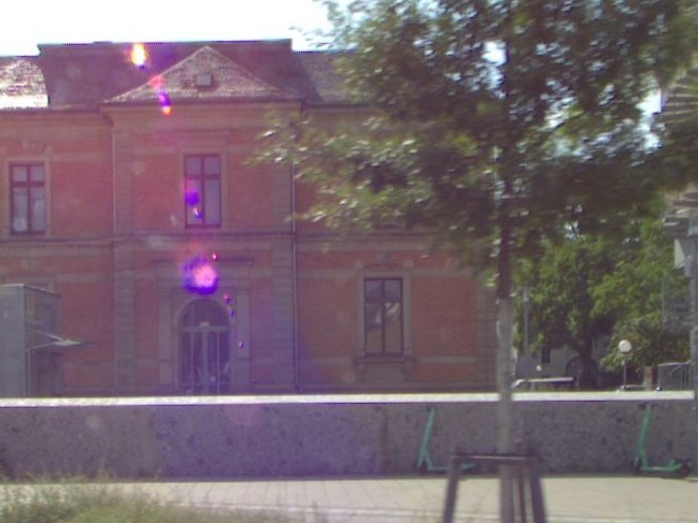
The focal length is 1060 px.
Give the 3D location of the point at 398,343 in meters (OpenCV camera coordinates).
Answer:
(1.90, 3.10, 41.86)

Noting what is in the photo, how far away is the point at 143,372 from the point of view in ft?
116

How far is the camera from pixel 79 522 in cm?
944

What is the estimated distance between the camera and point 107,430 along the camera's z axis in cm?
1878

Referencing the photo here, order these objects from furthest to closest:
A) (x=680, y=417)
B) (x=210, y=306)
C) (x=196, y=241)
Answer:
(x=210, y=306), (x=196, y=241), (x=680, y=417)

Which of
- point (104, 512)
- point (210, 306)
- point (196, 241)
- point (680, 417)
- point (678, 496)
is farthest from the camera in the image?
point (210, 306)

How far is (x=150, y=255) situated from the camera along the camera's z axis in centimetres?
3579

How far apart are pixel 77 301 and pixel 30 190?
13.5 ft

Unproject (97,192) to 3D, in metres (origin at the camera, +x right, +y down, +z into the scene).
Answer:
(-8.76, -2.29, 36.68)

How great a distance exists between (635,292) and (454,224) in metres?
63.2

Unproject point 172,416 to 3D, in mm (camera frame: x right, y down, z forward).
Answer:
(-3200, 2663, 18691)

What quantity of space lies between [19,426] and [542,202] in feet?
46.2

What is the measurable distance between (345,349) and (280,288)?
3.09m

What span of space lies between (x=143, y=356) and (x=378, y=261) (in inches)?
340

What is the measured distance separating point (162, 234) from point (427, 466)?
1994 cm

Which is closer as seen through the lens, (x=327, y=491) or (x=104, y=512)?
(x=104, y=512)

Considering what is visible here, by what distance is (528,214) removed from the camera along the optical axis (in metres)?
7.44

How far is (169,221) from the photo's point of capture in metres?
36.0

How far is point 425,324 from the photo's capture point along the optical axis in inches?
1448

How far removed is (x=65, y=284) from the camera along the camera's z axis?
119 ft

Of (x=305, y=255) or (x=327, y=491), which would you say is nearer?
(x=327, y=491)

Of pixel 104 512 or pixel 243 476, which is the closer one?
pixel 104 512

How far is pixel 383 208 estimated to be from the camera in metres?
9.05
